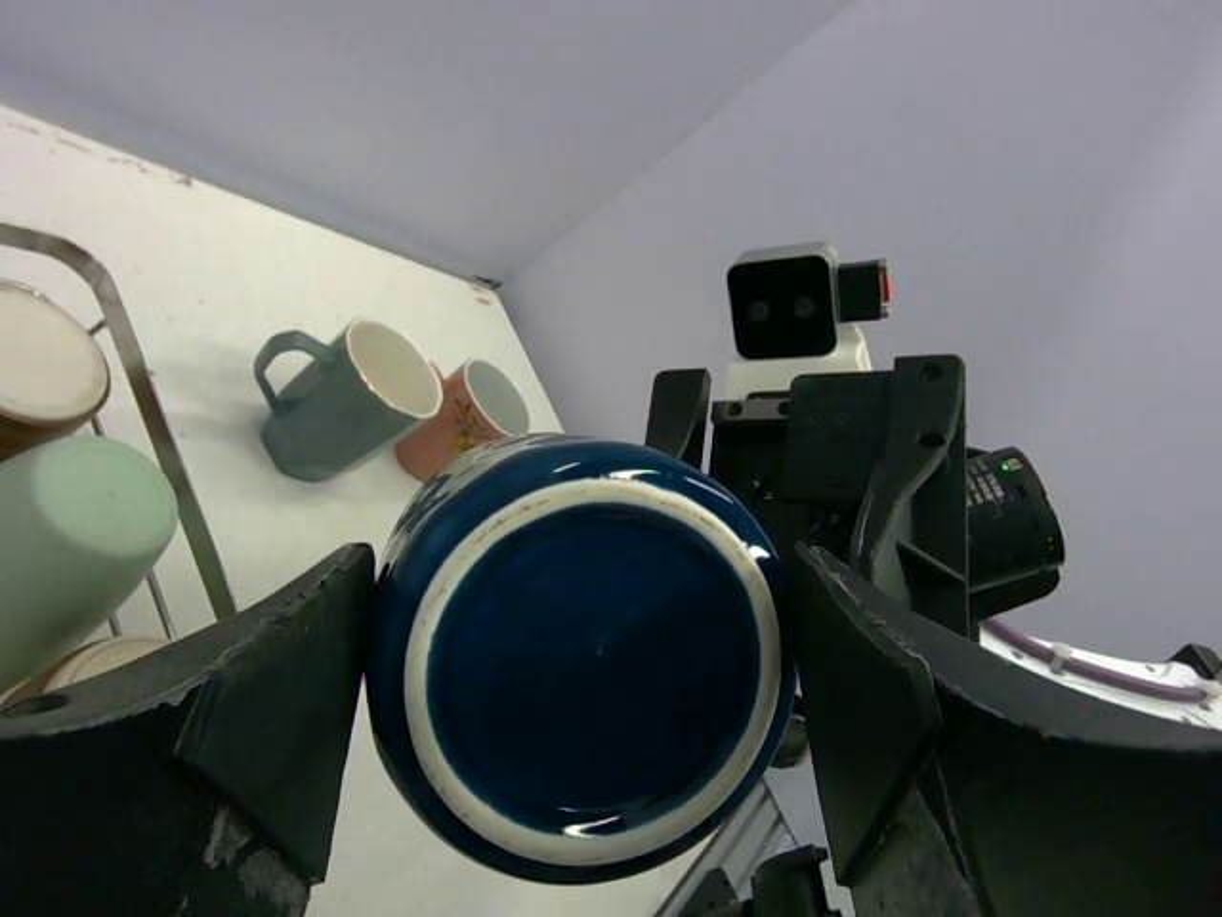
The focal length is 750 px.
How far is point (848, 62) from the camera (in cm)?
86.5
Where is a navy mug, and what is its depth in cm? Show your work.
Position in the image: (579, 677)
Endpoints: (550, 881), (614, 442)
Apparent size = √((614 − 550)² + (881 − 442)²) = 444 px
True size ≈ 7.7 cm
Distance = focal length × true size / apparent size = 750 × 7.7 / 444 = 13.0 cm
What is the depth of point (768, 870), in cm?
57.2
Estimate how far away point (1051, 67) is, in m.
0.776
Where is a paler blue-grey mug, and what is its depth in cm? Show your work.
Position in the image: (367, 386)
Endpoints: (269, 411), (440, 384)
Apparent size = √((440 − 269)² + (411 − 384)²) = 173 px
True size ≈ 11.7 cm
Distance = focal length × true size / apparent size = 750 × 11.7 / 173 = 50.7 cm
